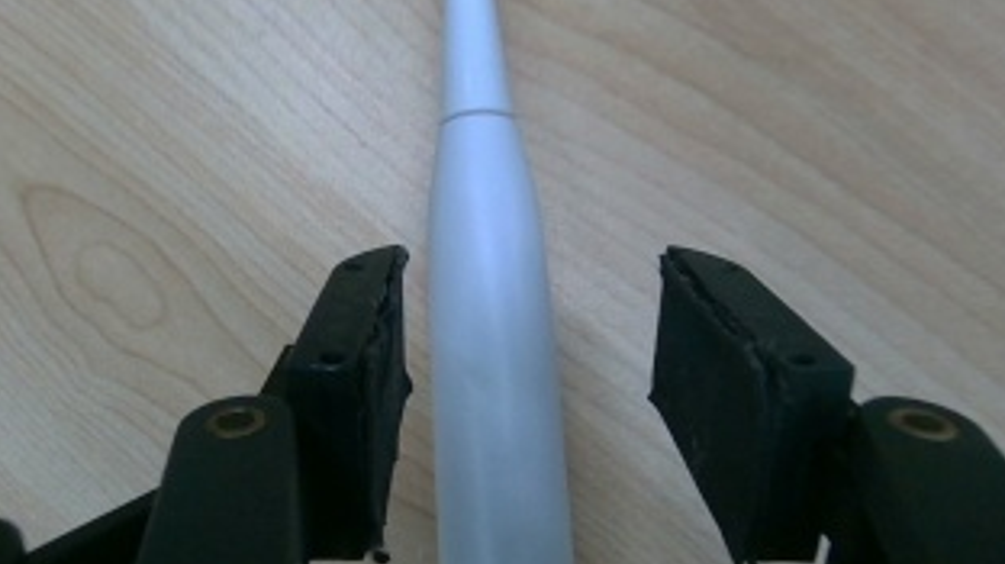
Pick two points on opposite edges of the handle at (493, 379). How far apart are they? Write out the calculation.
True size ≈ 2.3 cm
Endpoints: (437, 383), (556, 376)
Apparent size = √((556 - 437)² + (383 - 376)²) = 119 px
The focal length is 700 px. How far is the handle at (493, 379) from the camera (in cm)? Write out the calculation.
Depth = focal length × true size / apparent size = 700 × 2.3 / 119 = 13.5 cm
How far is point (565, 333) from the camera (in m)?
0.151
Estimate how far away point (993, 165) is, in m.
0.154
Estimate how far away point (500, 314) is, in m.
0.133
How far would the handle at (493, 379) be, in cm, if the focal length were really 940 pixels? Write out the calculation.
Depth = focal length × true size / apparent size = 940 × 2.3 / 119 = 18.2 cm
